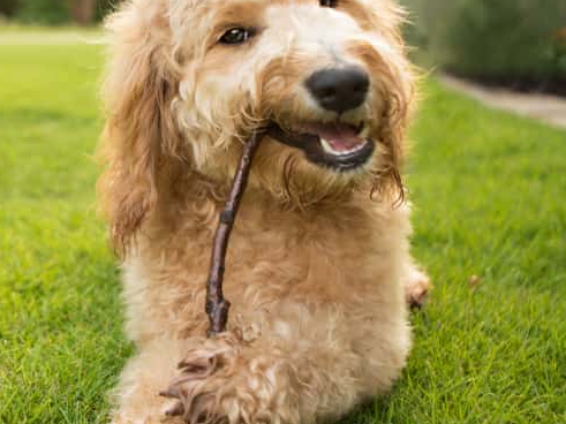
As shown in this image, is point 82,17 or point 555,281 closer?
point 555,281

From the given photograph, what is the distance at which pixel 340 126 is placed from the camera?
6.74 feet

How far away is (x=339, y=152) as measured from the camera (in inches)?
80.8

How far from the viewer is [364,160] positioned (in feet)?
6.80

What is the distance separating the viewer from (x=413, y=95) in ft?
7.49

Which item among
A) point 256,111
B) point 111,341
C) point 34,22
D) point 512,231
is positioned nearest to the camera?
point 256,111

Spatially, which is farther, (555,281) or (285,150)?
(555,281)

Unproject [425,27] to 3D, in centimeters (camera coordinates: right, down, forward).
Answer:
(187, -244, 1041)

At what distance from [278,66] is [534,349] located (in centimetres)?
121

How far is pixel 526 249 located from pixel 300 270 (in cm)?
160

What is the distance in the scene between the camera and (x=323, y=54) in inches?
79.0

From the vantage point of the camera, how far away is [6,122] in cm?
649

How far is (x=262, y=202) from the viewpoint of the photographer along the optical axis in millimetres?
2296

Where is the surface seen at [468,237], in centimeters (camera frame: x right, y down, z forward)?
(83, 11, 367)

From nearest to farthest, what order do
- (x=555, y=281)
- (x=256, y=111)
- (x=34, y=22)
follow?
(x=256, y=111) → (x=555, y=281) → (x=34, y=22)

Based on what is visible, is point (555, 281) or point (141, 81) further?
point (555, 281)

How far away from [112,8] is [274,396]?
154 centimetres

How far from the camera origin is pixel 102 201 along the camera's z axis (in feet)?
7.89

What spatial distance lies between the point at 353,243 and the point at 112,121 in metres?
0.82

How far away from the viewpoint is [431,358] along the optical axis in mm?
2488

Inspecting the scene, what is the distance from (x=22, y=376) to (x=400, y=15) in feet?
5.44

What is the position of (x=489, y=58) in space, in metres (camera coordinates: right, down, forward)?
(2.50, -1.89, 9.76)

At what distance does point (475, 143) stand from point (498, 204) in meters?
1.62
